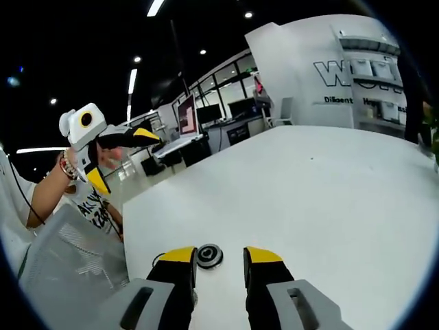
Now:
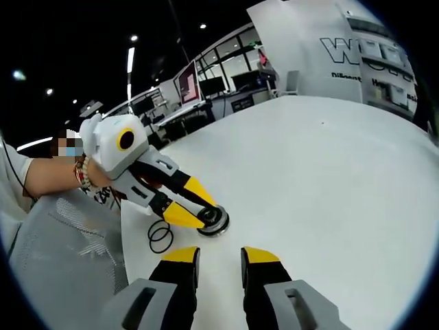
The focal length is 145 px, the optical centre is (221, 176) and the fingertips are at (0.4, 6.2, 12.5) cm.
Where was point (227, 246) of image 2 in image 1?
[222, 276]
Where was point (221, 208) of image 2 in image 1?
[216, 247]
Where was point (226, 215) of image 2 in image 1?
[220, 252]
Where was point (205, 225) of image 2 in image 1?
[202, 261]
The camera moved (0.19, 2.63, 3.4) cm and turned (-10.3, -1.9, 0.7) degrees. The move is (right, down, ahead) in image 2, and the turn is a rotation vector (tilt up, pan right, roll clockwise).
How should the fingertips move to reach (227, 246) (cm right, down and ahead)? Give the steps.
In image 1: (222, 276)
Lens distortion: too large to triangulate
Depth by eye ≈ 15.7 cm
Right of the camera ≈ 0.7 cm
Down from the camera ≈ 8.1 cm
From the fingertips = (right, down, depth) - fingertips = (0.7, 8.1, 15.7) - (0.4, 6.2, 12.5) = (0.3, 1.9, 3.2) cm
Between the fingers? no
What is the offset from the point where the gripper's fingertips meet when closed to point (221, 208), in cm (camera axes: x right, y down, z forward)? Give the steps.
In image 1: (216, 247)
Lens distortion: small
With the camera's turn undone = (216, 247) rotated by (10.3, 1.9, -0.7) degrees = (222, 217)
Disparity in y = 217 - 208 = 9 px, too small to triangulate
Depth by eye ≈ 18.3 cm
Right of the camera = (x - centre x) * depth / focal length = (221 - 221) * 18.3 / 145 = 0.0 cm
Down from the camera = (y - centre y) * depth / focal length = (208 - 176) * 18.3 / 145 = 4.0 cm
From the fingertips = (right, down, depth) - fingertips = (0.0, 4.0, 18.3) - (0.4, 6.2, 12.5) = (-0.4, -2.2, 5.8) cm
Between the fingers? no
